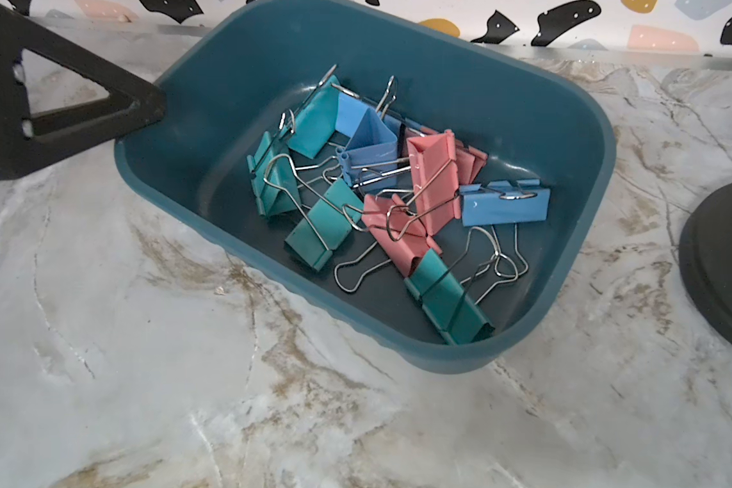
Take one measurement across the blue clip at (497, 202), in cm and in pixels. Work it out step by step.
Physical span ≈ 5.1 cm
Endpoints: (462, 205), (549, 198)
Apparent span = √((549 - 462)² + (205 - 198)²) = 87 px
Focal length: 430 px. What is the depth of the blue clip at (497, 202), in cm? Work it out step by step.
Depth = focal length · physical span / apparent span = 430 · 5.1 / 87 = 25.2 cm
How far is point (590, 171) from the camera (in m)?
0.220
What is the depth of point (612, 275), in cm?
25.1
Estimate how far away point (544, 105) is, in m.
0.239
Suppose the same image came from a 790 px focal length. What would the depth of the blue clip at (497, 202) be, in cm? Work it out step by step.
Depth = focal length · physical span / apparent span = 790 · 5.1 / 87 = 46.3 cm
